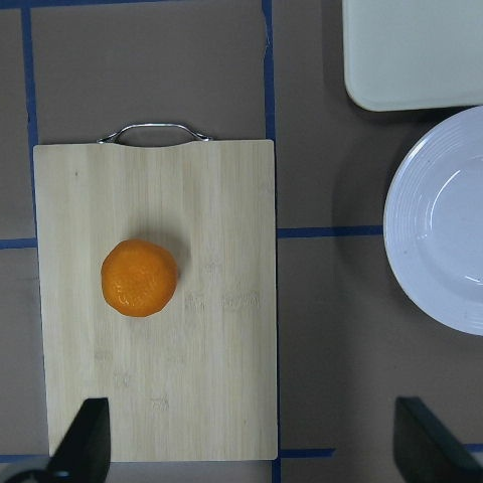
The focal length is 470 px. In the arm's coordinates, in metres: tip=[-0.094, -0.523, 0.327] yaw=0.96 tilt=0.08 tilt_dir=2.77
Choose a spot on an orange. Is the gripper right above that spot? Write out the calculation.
Orange: at (139, 279)
Where the gripper would land: (232, 287)
Gap right in the picture ≈ -0.083 m
Gap up in the picture ≈ 0.018 m
Picture right, in the arm's axes = (cos(yaw), sin(yaw)) = (cos(0.96), sin(0.96)) = (0.574, 0.819)
Picture up, in the arm's axes = (-sin(yaw), cos(yaw)) = (-0.819, 0.574)
Move = gap right * picture right + gap up * picture up = -0.083 * (0.574, 0.819) + 0.018 * (-0.819, 0.574) = (-0.062, -0.058) m
Target = tip + move = (-0.094, -0.523) + (-0.062, -0.058) = (-0.156, -0.581) m
Length of the move = sqrt((-0.062)^2 + (-0.058)^2) = 0.085 m
Lined up (within 0.02 m)? 0.085 >= 0.02, so no
